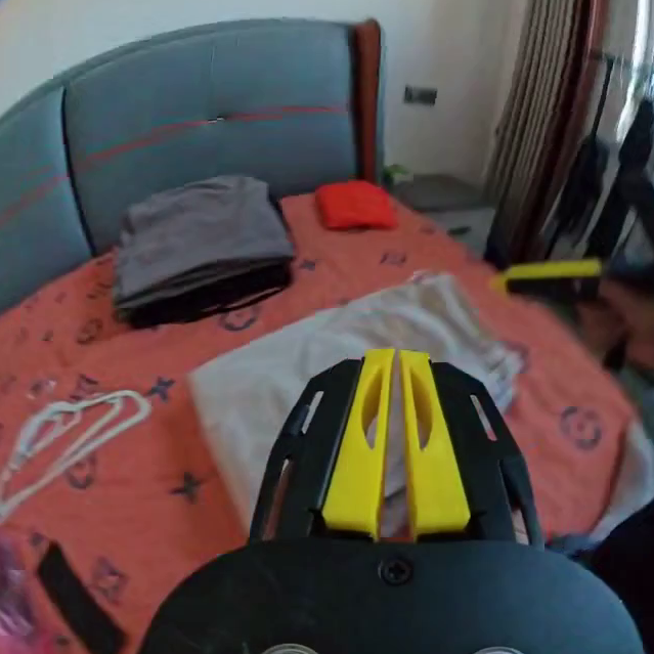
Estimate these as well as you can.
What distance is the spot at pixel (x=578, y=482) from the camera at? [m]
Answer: 0.224 meters
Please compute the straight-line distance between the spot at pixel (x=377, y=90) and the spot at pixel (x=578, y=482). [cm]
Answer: 107.1 centimeters
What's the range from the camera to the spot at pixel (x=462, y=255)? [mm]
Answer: 584 millimeters
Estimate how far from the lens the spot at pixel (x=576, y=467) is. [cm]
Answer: 23.7 centimeters
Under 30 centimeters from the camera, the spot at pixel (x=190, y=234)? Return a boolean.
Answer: false
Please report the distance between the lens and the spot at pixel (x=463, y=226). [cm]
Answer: 99.5 centimeters
